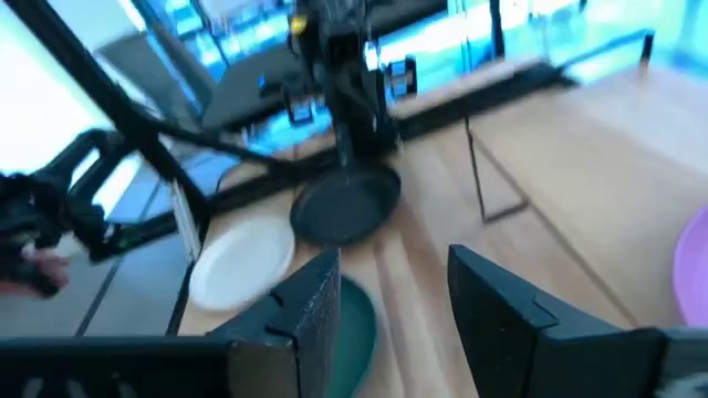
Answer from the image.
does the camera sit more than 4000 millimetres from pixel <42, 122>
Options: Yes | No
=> No
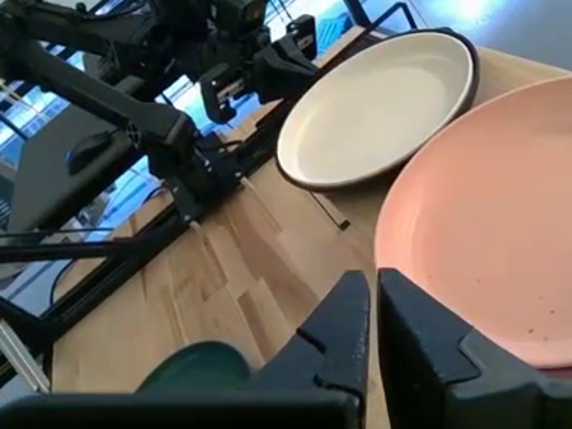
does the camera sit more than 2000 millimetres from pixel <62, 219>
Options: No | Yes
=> No
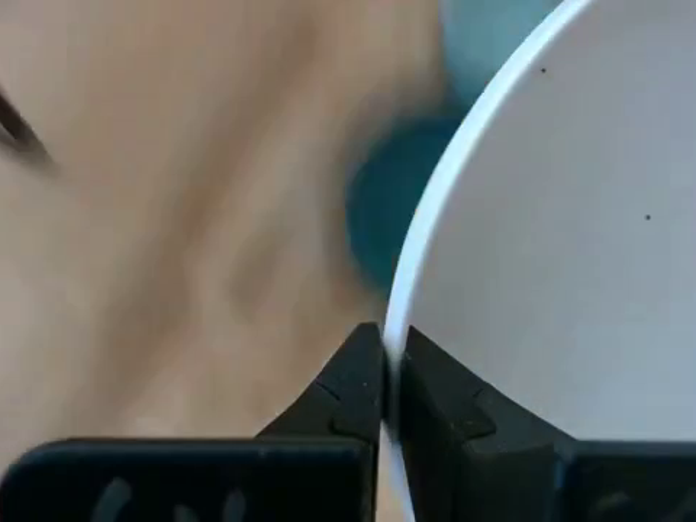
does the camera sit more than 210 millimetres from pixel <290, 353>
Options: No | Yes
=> Yes
